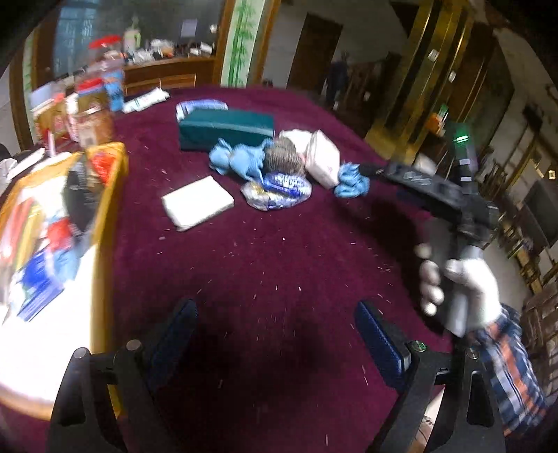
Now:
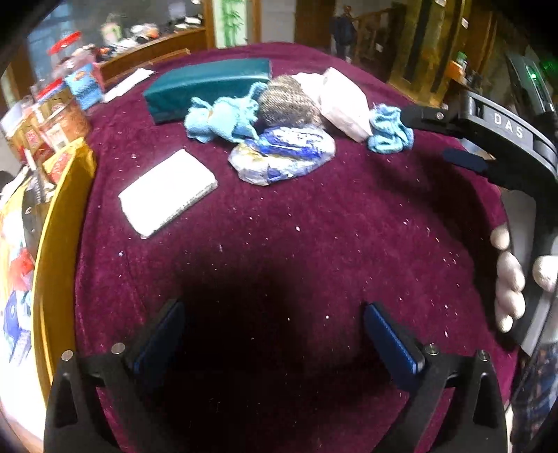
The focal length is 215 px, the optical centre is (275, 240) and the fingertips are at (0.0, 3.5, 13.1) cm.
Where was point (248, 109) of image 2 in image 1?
[259, 158]
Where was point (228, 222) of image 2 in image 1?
[240, 230]
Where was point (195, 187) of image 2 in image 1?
[219, 204]
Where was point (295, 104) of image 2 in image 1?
[290, 160]
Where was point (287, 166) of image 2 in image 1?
[280, 200]
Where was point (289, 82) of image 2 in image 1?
[288, 144]
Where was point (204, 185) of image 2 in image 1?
[226, 203]
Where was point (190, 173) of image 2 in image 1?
[215, 194]
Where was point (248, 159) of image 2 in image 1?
[255, 192]
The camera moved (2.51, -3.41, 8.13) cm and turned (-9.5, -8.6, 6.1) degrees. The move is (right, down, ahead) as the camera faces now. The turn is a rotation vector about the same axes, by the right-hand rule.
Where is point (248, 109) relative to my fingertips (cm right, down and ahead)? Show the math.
Match in image 1: (259, 158)
Lens distortion: large, but it has little effect on this depth
With the camera's turn undone = (259, 158) rotated by (9.5, 8.6, -6.1) degrees = (280, 115)
Parallax in x = 280 − 248 = 32 px
Pixels from centre = 280 − 275 = 5 px
Depth = (focal length × move right − pixels from centre × move ahead) ÷ parallax = (215 × 2.51 − 5 × 8.13) ÷ 32 = (539.65 − 40.65) ÷ 32 = 499 ÷ 32 = 15.6 cm
Right of the camera ≈ -2.3 cm
Down from the camera ≈ -11.1 cm
Offset = (right, down, depth) − fingertips = (-2.3, -11.1, 15.6) − (0.0, 3.5, 13.1) = (-2.3, -14.6, 2.5) cm
Between the fingers? no
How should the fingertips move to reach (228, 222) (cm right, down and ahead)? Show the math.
Match in image 1: (240, 230)
Lens distortion: small
With the camera's turn undone = (240, 230) rotated by (9.5, 8.6, -6.1) degrees = (269, 196)
Parallax in x = 269 − 228 = 41 px
Pixels from centre = 269 − 275 = -6 px
Depth = (focal length × move right − pixels from centre × move ahead) ÷ parallax = (215 × 2.51 − (-6) × 8.13) ÷ 41 = (539.65 − (-48.78)) ÷ 41 = 588.43 ÷ 41 = 14.4 cm
Right of the camera = (x − centre x) × depth ÷ focal length = (228 − 275) × 14.4 ÷ 215 = -3.1 cm
Down from the camera = (y − centre y) × depth ÷ focal length = (222 − 240) × 14.4 ÷ 215 = -1.2 cm
Offset = (right, down, depth) − fingertips = (-3.1, -1.2, 14.4) − (0.0, 3.5, 13.1) = (-3.1, -4.7, 1.3) cm
Between the fingers? no
